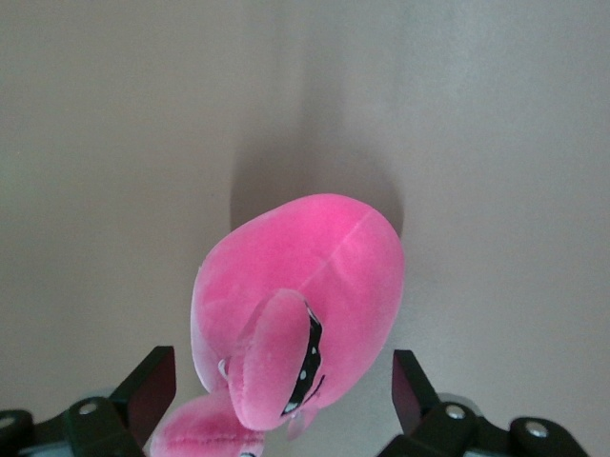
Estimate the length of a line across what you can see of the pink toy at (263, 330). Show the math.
True size ≈ 12.1 cm
Opposite edges: (191, 311), (373, 359)
Apparent size = √((373 − 191)² + (359 − 311)²) = 188 px
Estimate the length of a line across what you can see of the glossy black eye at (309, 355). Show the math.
True size ≈ 4.1 cm
Opposite edges: (296, 408), (318, 320)
Apparent size = √((318 − 296)² + (408 − 320)²) = 91 px
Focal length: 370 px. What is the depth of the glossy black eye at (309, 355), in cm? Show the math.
Distance = focal length × true size / apparent size = 370 × 4.1 / 91 = 16.7 cm
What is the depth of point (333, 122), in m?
0.306
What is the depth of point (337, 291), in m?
0.211
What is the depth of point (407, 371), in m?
0.129
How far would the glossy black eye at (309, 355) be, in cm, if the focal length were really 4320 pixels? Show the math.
Distance = focal length × true size / apparent size = 4320 × 4.1 / 91 = 194.6 cm
